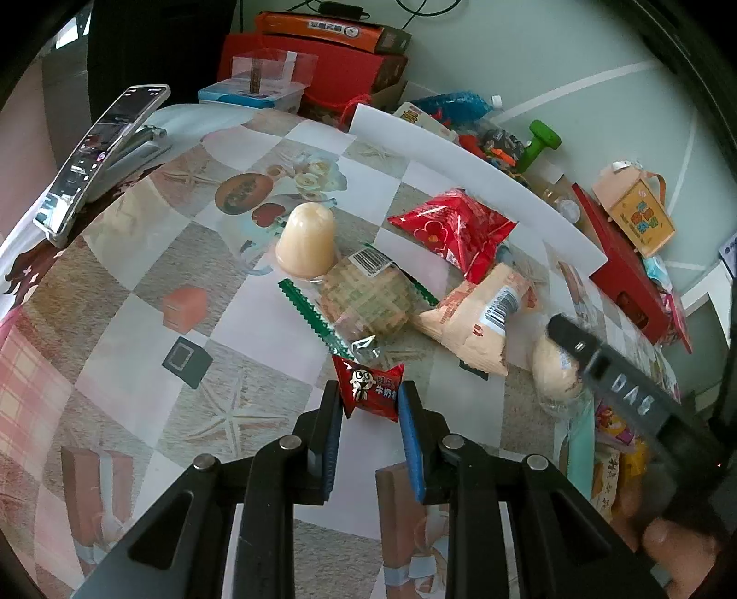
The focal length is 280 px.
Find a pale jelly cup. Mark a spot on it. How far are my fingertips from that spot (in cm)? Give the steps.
Where the fingertips would meet: at (366, 390), depth ≈ 13.1 cm
Pale jelly cup: at (306, 239), depth ≈ 14.8 cm
Ahead = object depth - fingertip depth = 14.8 - 13.1 = 1.7 cm
Right of the fingertips ≈ -3.3 cm
Down from the fingertips ≈ -7.7 cm
Total distance = sqrt(ahead^2 + right^2 + down^2) = sqrt(1.7^2 + (-3.3)^2 + (-7.7)^2) = 8.5 cm
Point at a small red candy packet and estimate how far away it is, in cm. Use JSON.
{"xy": [368, 388], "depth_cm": 11.2}
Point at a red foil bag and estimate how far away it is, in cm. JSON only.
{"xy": [457, 227], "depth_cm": 17.7}
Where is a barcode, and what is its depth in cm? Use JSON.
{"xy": [501, 308], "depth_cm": 14.9}
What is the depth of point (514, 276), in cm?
17.5
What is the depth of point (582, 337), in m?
0.123
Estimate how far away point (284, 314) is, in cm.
15.3
